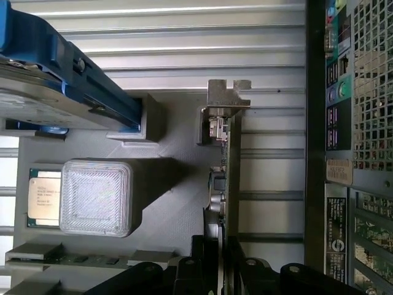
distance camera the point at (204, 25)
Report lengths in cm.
approximately 23.8 cm
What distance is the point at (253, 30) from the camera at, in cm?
approximately 23.4 cm
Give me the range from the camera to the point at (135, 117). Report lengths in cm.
approximately 18.7 cm
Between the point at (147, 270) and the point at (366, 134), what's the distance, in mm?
approximately 152 mm
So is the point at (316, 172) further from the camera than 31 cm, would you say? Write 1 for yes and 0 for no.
0
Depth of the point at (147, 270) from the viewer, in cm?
approximately 9.0 cm
